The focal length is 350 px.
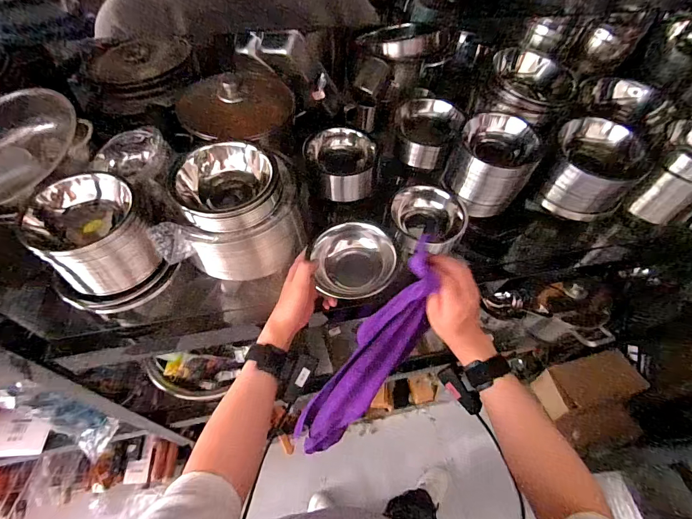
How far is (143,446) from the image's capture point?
1164 millimetres

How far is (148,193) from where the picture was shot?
48.6 centimetres

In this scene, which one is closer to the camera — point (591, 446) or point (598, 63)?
point (598, 63)

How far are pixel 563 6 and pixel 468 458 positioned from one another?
1.360 m

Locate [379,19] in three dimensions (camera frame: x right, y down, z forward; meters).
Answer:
(0.071, -0.509, 0.754)

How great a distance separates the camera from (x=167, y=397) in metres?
0.841

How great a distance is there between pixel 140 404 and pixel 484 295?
2.991ft

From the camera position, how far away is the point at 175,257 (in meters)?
0.462

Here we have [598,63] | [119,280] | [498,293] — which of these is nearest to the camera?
[119,280]

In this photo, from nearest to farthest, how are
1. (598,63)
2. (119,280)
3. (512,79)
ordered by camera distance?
1. (119,280)
2. (512,79)
3. (598,63)

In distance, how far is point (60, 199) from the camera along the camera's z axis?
1.449ft

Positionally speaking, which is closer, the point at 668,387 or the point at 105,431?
the point at 105,431

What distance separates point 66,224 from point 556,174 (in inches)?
29.60

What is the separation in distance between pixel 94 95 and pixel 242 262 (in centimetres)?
48.0

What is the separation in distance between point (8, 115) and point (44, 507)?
119.1cm

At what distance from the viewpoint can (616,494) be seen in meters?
1.117

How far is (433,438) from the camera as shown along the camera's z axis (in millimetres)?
1406

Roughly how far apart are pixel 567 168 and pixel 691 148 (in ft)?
0.676

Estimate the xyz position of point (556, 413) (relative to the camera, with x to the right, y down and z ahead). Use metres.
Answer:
(0.754, 0.550, 1.270)

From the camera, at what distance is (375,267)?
51.6 centimetres

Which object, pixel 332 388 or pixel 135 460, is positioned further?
pixel 135 460

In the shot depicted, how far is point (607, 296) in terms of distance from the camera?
3.015 ft

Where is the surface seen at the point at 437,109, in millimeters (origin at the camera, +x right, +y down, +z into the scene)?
(177, -289, 682)
